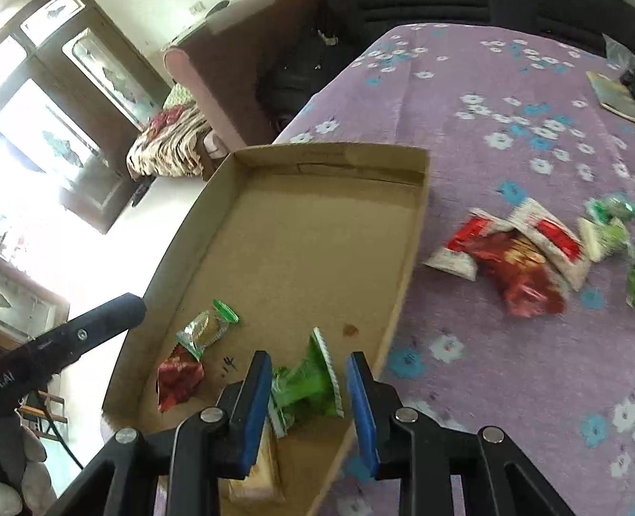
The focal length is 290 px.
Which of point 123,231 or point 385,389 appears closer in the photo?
point 385,389

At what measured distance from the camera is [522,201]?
0.19 meters

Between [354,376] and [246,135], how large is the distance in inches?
52.33

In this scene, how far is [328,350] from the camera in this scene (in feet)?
0.61

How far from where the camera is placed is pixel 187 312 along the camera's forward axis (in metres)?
0.25

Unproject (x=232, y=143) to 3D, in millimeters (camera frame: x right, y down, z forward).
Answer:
(-403, -553, 1292)

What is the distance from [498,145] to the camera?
22.3 cm

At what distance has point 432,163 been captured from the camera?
0.793ft

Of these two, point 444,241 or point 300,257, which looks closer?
point 444,241

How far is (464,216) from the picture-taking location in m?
0.20

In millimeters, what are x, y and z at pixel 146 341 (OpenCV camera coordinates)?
(-156, 73, 227)

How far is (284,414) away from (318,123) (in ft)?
1.01

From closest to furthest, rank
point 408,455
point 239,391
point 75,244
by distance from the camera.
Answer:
point 408,455 → point 239,391 → point 75,244

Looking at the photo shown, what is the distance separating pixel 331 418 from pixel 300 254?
5.00 inches

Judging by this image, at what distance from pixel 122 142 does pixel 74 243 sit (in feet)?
3.62

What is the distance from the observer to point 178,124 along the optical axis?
1.67 m

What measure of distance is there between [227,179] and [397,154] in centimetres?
17.1

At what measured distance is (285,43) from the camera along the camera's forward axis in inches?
44.74

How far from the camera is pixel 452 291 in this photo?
181 millimetres

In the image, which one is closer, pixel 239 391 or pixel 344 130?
pixel 239 391

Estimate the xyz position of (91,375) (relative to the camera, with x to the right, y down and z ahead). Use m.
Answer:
(-1.458, 0.721, 1.358)

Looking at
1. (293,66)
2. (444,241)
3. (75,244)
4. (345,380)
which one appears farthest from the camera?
(75,244)

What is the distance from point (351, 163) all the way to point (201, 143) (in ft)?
4.58
